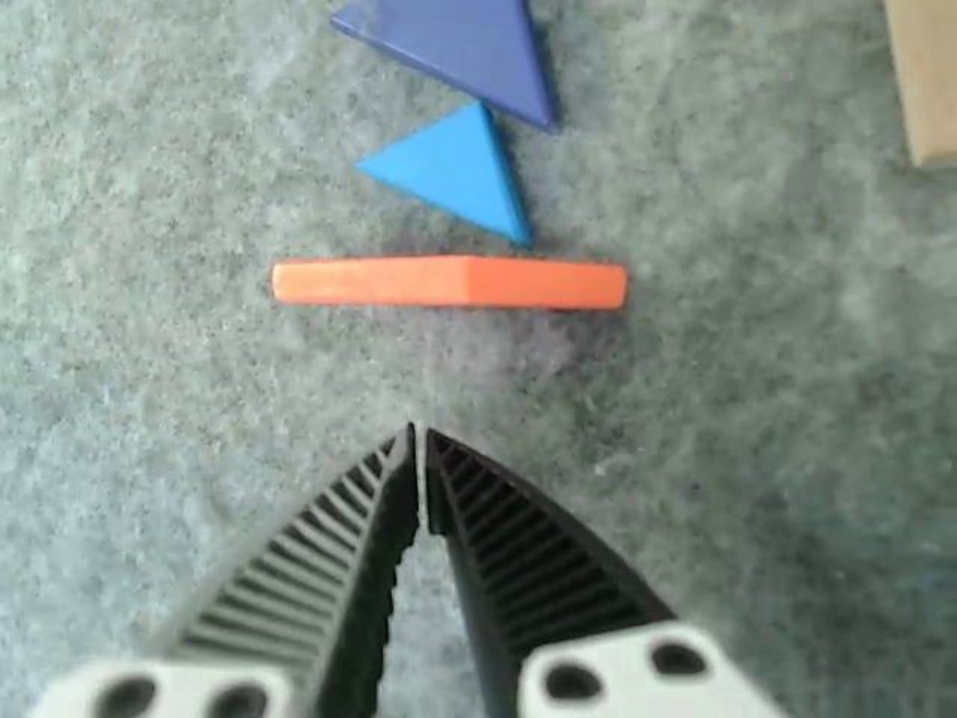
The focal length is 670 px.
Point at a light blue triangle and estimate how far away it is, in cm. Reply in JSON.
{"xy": [450, 165], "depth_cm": 16.6}
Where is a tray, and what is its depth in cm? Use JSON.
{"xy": [927, 75], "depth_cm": 12.7}
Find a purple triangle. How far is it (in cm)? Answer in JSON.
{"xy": [456, 41], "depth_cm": 16.6}
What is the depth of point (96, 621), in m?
0.213
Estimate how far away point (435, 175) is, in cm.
16.7
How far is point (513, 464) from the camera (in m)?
0.166
